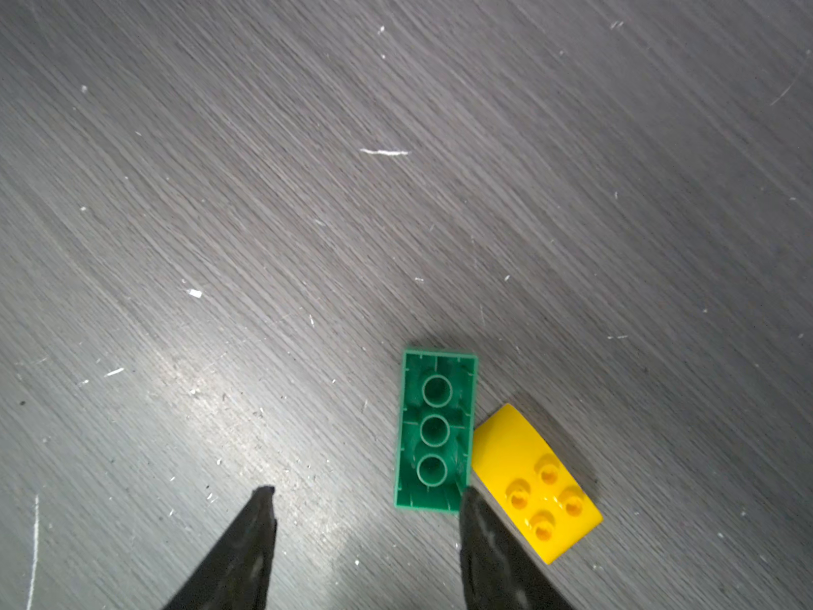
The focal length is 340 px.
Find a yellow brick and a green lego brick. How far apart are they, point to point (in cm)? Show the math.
Yellow brick: at (517, 464), depth ≈ 14.8 cm
Green lego brick: at (439, 375), depth ≈ 14.7 cm
Gap in the image plane ≈ 5.0 cm
Depth gap = 14.8 - 14.7 = 0.1 cm
Total distance = √(gap in the image plane² + depth gap²) = √(5.0² + 0.1²) = 5.0 cm
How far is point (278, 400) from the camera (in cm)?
17.1
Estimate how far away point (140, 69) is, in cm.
17.5
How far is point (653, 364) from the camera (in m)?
0.162
